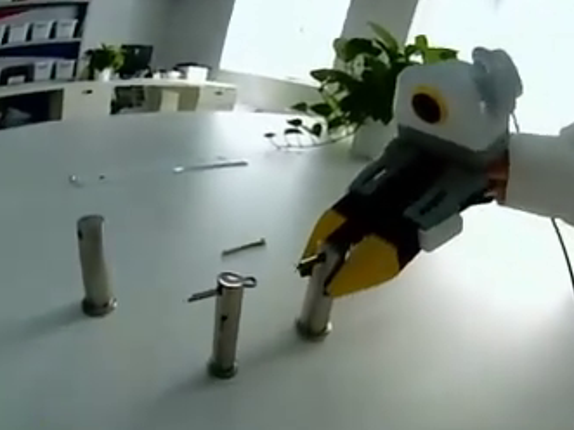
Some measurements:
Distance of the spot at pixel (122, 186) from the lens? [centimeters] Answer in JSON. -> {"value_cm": 44.6}
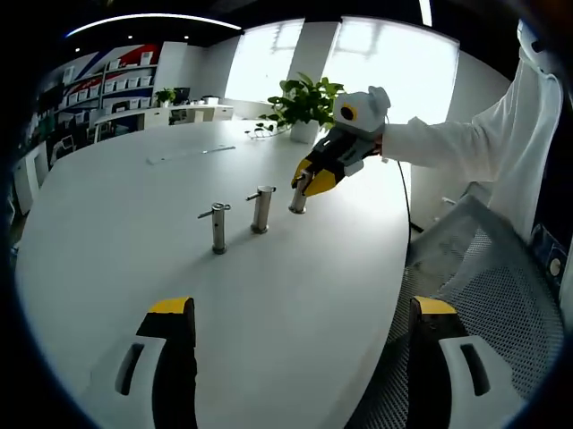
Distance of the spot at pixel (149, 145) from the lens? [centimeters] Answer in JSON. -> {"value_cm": 47.4}
